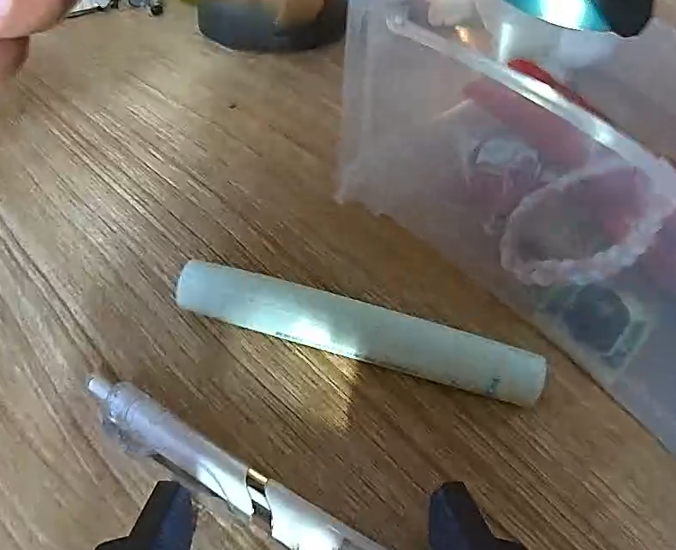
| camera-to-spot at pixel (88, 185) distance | 7.7 in. |
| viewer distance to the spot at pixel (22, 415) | 5.0 in. |
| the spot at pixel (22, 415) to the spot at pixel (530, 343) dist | 6.1 in. |
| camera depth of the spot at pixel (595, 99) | 9.7 in. |
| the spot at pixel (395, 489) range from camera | 4.9 in. |
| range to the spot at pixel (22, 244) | 6.8 in. |
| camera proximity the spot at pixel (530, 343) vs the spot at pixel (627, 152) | The spot at pixel (627, 152). |
